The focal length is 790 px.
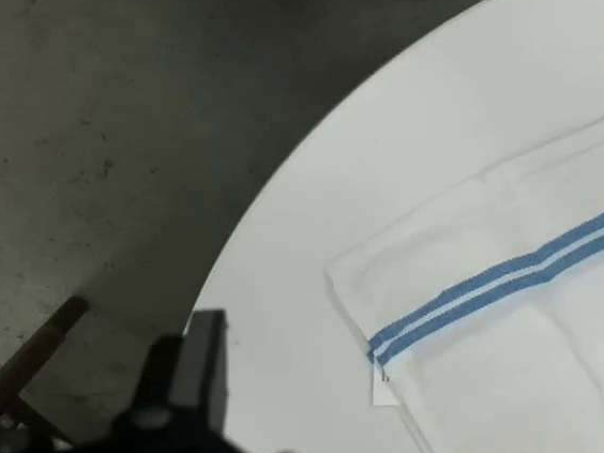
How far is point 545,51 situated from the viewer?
1.748 feet

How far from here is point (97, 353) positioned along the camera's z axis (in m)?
1.43

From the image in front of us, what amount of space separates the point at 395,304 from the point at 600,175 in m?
0.17

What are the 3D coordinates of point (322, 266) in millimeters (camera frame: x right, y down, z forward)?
(15, 29, 568)

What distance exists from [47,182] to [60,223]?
0.07 meters

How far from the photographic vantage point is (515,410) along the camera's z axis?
584mm

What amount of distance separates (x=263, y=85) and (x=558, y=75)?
32.41 inches

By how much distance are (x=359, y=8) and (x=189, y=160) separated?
0.38 metres

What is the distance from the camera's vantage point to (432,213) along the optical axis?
1.826 ft

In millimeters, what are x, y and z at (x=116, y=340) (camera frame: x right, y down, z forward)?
(-340, 208, 1427)

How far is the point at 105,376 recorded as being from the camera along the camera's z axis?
1445mm

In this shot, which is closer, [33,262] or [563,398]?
[563,398]

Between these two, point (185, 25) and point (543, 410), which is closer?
point (543, 410)

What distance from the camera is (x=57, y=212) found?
137.0 centimetres

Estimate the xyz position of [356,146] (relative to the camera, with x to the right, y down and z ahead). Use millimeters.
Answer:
(37, -56, 549)

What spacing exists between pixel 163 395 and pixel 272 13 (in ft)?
4.00

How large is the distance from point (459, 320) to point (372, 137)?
5.83 inches

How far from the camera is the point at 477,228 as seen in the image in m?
0.56

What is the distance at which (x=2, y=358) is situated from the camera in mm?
1435

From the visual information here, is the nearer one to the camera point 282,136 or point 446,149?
point 446,149

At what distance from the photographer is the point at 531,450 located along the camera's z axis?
0.59m
